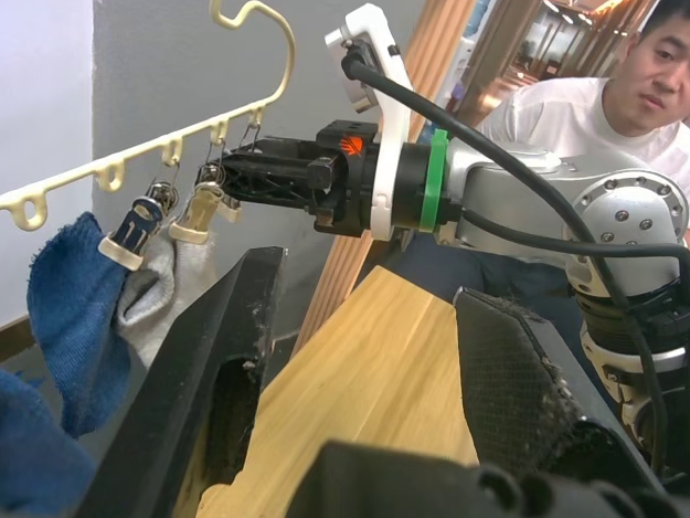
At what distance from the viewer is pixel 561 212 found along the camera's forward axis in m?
0.194

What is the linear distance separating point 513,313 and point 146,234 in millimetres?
190

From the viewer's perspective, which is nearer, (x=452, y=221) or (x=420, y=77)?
(x=452, y=221)

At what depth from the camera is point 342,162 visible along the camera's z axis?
0.733 feet

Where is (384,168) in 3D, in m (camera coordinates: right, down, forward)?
(0.020, -0.046, 0.222)

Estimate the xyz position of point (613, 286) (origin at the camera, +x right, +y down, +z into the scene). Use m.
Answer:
(0.139, 0.014, 0.225)

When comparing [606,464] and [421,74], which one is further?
[421,74]

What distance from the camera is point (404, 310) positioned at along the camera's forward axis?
55.7 cm

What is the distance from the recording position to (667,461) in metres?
0.243

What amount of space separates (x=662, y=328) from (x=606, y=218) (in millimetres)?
72

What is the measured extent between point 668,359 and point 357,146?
0.669 ft

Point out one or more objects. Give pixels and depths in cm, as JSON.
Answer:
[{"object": "white shirt", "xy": [564, 119], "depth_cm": 89.2}]

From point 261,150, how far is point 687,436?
0.277m

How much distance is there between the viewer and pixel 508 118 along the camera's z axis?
0.918 metres

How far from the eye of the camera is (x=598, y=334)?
10.33 inches

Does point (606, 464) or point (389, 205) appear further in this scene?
point (389, 205)

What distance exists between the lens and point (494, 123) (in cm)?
93.4

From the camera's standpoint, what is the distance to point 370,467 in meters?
0.043
